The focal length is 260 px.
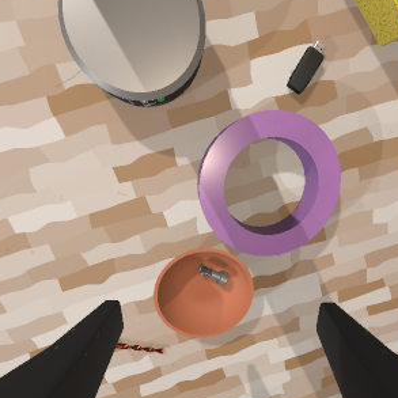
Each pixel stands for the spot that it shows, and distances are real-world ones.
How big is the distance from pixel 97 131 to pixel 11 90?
0.060 m

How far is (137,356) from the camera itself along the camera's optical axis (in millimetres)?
243

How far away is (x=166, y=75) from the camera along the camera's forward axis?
6.61 inches

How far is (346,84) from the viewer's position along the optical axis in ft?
0.686

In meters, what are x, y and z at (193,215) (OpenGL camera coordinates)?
(-0.004, -0.016, -0.221)

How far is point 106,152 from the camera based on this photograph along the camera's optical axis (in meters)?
0.208

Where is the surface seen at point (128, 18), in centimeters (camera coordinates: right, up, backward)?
(-4.0, 10.3, -16.2)

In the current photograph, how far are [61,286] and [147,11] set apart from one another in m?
0.214

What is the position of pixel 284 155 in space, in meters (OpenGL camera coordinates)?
(0.073, 0.035, -0.216)

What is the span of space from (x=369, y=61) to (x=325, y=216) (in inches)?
5.07

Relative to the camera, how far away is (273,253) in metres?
0.206

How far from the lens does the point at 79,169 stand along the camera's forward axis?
8.22 inches

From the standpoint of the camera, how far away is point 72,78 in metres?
0.198

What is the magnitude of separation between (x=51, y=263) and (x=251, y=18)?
0.248 metres

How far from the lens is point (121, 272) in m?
0.226

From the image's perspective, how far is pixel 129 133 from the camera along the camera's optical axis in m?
0.206
